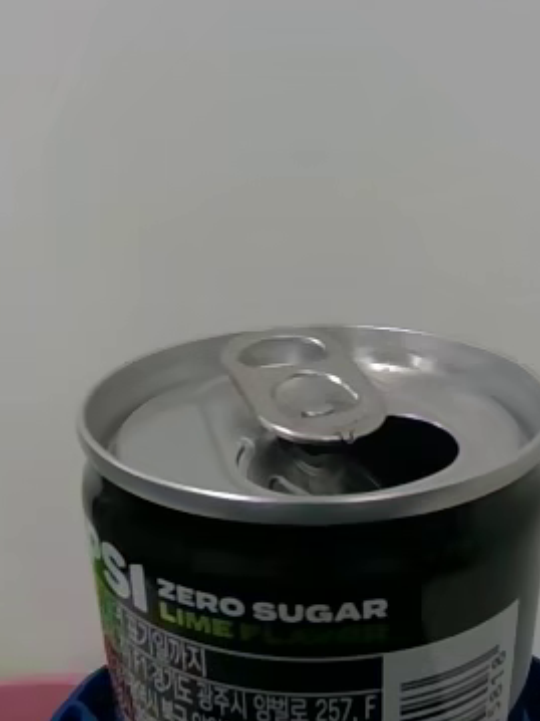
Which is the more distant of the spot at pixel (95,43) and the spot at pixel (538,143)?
the spot at pixel (95,43)

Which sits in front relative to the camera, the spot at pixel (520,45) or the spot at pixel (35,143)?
the spot at pixel (520,45)

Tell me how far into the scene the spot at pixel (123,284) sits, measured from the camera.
~273 millimeters

